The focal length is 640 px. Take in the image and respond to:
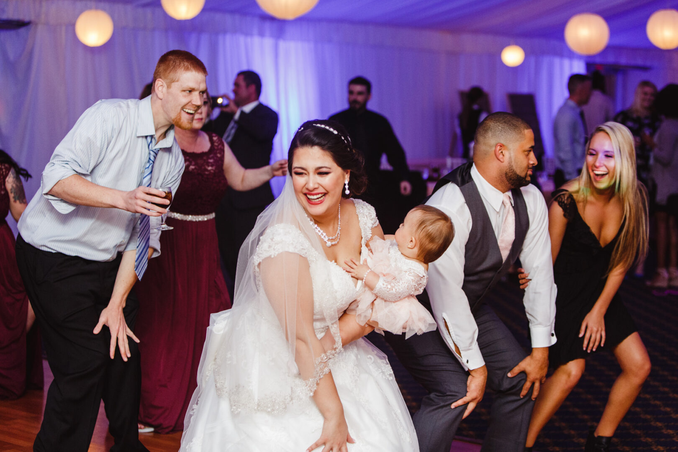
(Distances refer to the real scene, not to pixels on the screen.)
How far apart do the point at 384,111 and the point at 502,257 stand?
23.4 ft

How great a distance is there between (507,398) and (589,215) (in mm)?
887

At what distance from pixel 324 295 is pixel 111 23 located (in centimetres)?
555

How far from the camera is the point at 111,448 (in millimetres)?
2512

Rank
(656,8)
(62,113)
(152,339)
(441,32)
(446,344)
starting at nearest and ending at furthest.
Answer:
(446,344) → (152,339) → (62,113) → (656,8) → (441,32)

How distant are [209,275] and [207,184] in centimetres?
46

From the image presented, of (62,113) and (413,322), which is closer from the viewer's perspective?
(413,322)

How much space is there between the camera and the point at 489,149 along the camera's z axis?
2521mm

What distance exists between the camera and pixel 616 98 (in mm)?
12672

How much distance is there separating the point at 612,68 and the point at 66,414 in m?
12.4

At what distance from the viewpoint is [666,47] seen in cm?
716

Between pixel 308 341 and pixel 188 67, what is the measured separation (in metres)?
1.07

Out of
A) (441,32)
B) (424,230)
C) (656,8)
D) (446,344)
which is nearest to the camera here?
(424,230)

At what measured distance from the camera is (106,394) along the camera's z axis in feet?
7.95

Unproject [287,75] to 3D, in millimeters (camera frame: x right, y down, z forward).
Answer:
(-685, -2004, 8578)

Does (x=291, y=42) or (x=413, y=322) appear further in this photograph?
(x=291, y=42)

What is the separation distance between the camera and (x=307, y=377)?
189cm

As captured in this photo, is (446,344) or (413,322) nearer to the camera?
(413,322)

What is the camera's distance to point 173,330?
123 inches

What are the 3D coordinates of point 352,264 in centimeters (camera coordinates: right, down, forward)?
(4, 13, 212)

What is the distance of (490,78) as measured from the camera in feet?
34.0

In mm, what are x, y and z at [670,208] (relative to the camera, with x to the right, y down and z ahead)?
(3065, -160, 5934)

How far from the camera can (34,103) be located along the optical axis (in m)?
6.71
